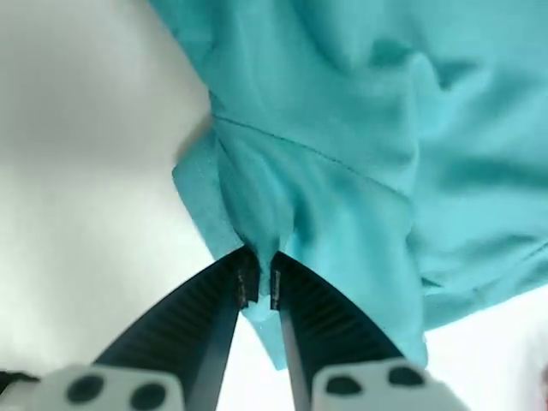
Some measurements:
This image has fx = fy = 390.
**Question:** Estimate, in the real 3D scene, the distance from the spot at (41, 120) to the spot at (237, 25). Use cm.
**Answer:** approximately 8.4 centimetres

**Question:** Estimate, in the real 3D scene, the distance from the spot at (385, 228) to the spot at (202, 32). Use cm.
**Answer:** approximately 9.8 centimetres

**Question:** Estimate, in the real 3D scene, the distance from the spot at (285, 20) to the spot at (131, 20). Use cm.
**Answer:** approximately 5.3 centimetres

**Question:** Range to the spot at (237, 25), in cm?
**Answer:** approximately 12.9 centimetres

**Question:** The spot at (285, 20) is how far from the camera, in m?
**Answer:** approximately 0.133 metres

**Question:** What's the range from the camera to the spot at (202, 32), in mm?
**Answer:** approximately 132 millimetres

